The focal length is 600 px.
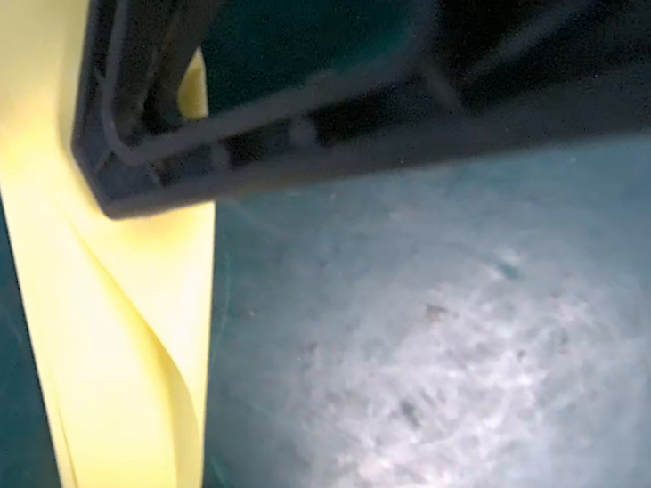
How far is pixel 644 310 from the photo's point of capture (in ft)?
0.381

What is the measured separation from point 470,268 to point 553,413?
2.4 centimetres

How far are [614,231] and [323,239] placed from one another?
4.4 centimetres

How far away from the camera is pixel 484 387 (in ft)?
0.367

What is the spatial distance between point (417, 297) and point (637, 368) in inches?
1.31

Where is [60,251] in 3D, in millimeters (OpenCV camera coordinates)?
(-43, 2, 93)

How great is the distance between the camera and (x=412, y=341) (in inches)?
4.30

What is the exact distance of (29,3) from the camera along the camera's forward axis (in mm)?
91

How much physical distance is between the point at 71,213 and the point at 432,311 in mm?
60

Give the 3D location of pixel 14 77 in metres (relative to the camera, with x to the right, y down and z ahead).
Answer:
(-0.052, -0.026, 0.090)

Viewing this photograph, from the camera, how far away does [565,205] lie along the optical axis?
0.369ft

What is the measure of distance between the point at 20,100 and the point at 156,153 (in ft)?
0.106

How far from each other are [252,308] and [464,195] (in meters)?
0.038

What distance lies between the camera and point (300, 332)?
105mm

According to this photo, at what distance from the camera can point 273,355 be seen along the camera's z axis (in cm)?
10.5

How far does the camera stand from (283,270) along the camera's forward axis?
10.4 centimetres

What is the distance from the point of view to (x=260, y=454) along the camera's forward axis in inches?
4.15

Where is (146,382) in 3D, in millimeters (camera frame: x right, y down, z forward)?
(-29, 22, 98)
